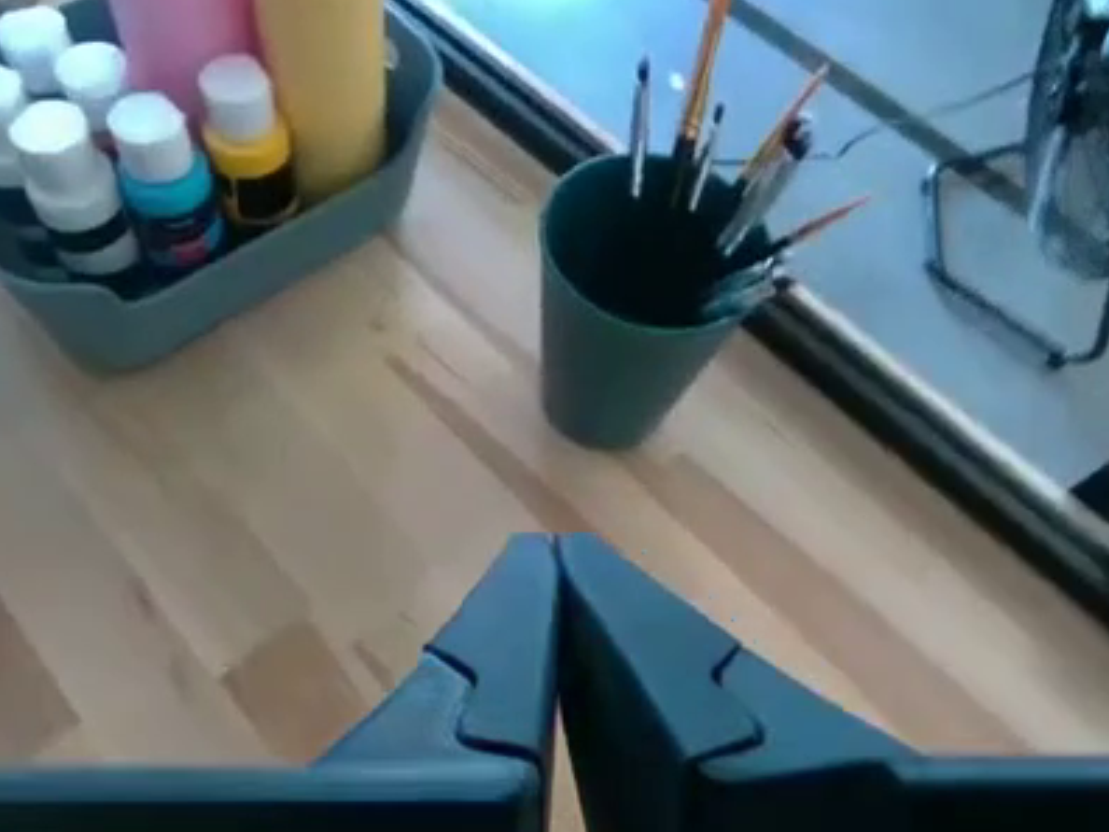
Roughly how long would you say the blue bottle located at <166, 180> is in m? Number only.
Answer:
0.074
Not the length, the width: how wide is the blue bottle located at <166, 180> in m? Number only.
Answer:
0.033
